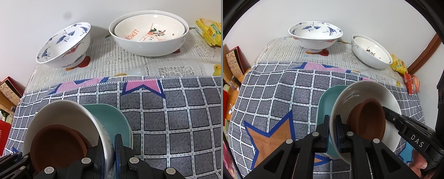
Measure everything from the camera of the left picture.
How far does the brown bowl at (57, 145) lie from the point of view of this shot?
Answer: 11.3 centimetres
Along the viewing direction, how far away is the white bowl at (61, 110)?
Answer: 13.3 centimetres
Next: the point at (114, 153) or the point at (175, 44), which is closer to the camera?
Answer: the point at (114, 153)
